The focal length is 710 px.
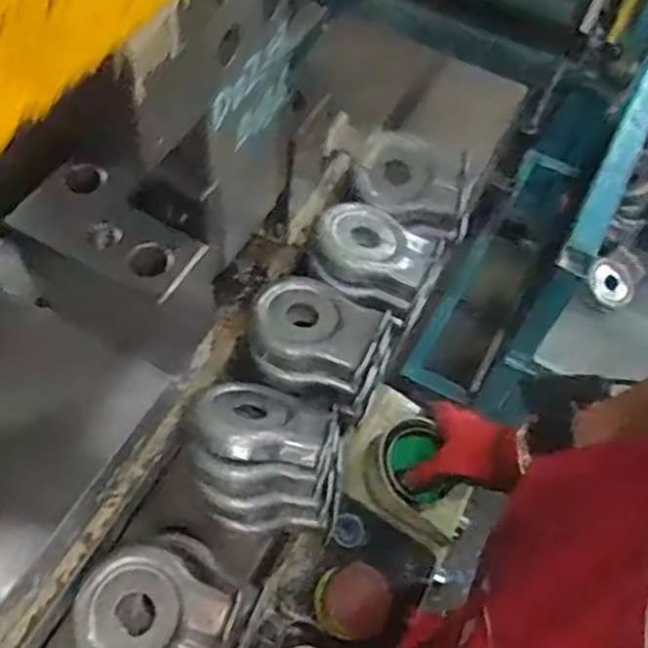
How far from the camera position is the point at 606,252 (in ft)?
3.872

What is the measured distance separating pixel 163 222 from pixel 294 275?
0.634 ft

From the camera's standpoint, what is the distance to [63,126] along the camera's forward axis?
1.517 feet

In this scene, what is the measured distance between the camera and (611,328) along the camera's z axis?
1185mm

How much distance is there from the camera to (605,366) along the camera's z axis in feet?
3.828

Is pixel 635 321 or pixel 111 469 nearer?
pixel 111 469

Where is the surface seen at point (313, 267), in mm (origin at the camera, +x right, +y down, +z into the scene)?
(-10, -53, 670)

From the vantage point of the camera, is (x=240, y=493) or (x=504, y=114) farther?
(x=504, y=114)

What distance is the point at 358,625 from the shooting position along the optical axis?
59.6cm

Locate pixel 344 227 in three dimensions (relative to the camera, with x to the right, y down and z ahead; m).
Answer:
(0.020, -0.095, 0.702)

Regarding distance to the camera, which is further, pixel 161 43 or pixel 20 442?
pixel 20 442

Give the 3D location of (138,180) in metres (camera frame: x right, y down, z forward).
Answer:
(-0.127, -0.098, 0.481)

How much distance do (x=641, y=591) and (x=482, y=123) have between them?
2.791ft

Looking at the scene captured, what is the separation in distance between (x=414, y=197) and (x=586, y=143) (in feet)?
2.929

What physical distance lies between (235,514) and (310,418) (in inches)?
3.95

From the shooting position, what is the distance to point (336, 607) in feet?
1.967

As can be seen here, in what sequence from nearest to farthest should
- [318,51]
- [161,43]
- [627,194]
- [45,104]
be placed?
[45,104] → [161,43] → [318,51] → [627,194]

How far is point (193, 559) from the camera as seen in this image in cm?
57.4

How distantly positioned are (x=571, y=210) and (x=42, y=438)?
5.025 ft

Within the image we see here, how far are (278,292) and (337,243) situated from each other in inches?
3.09

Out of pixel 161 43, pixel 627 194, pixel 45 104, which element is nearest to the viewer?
pixel 45 104

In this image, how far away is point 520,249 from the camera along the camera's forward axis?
6.262ft

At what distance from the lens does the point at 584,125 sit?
141.5 centimetres
